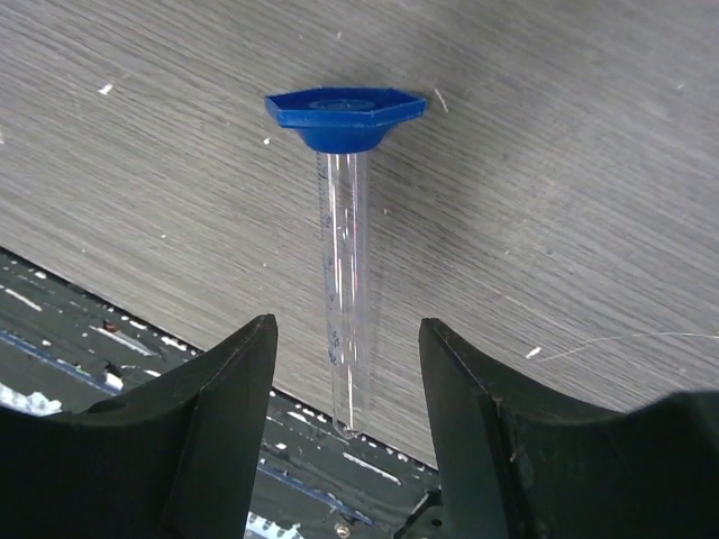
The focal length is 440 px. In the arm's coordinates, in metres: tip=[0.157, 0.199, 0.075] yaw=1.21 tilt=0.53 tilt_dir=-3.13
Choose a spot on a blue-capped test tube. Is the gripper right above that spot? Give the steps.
Blue-capped test tube: at (343, 122)
Where the gripper would land: (377, 261)
Offset right in the picture ≈ -0.003 m
Offset up in the picture ≈ 0.065 m
Picture right, in the arm's axes = (cos(yaw), sin(yaw)) = (cos(1.21), sin(1.21)) = (0.353, 0.936)
Picture up, in the arm's axes = (-sin(yaw), cos(yaw)) = (-0.936, 0.353)
Move = offset right × picture right + offset up × picture up = -0.003 × (0.353, 0.936) + 0.065 × (-0.936, 0.353) = (-0.062, 0.020) m
Goal = tip + move = (0.157, 0.199) + (-0.062, 0.020) = (0.095, 0.219) m
Length of the move = √((-0.062)² + 0.020²) = 0.065 m
Lined up (within 0.02 m)? 0.065 ≥ 0.02, so no
